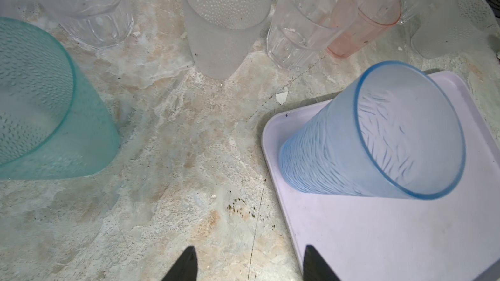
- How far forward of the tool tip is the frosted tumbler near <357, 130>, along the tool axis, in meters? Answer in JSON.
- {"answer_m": 0.044}
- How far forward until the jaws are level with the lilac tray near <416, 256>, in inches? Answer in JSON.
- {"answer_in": 4.3}
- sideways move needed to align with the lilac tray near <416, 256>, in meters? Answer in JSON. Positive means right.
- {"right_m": 0.209}
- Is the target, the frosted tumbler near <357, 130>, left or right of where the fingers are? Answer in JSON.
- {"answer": "right"}
